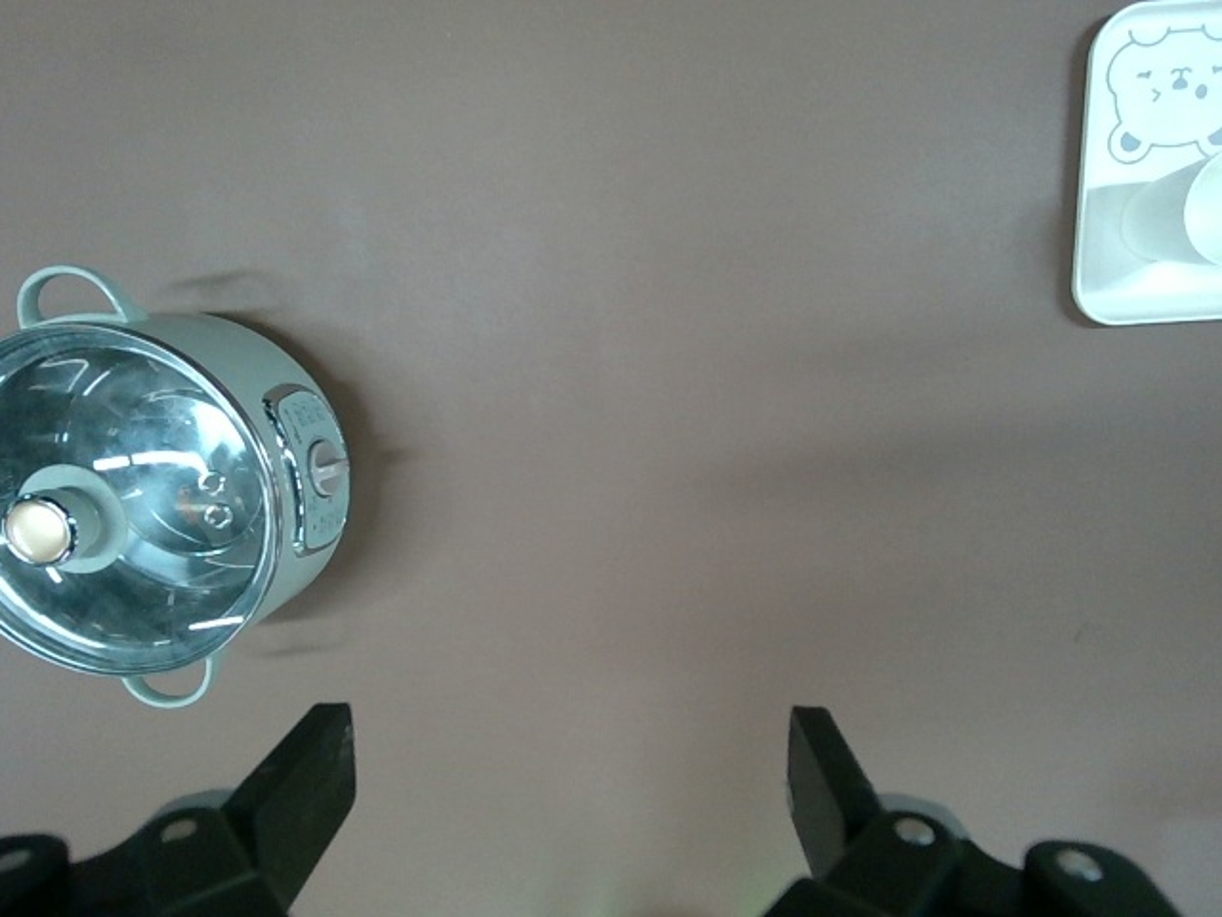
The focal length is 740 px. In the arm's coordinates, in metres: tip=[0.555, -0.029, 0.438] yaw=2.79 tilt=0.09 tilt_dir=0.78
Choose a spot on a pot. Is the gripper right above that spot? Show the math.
Pot: pixel (176, 453)
Where the gripper would land: (626, 449)
Offset right in the image ≈ -0.297 m
Offset up in the image ≈ 0.019 m
Image right, in the arm's axes = (cos(yaw), sin(yaw)) = (cos(2.79), sin(2.79)) = (-0.939, 0.344)
Image up, in the arm's axes = (-sin(yaw), cos(yaw)) = (-0.344, -0.939)
Move = offset right × image right + offset up × image up = -0.297 × (-0.939, 0.344) + 0.019 × (-0.344, -0.939) = (0.272, -0.120) m
Target = tip + move = (0.555, -0.029) + (0.272, -0.120) = (0.827, -0.149) m
Distance to move = √(0.272² + (-0.120)²) = 0.297 m
Lined up (within 0.02 m)? 0.297 ≥ 0.02, so no
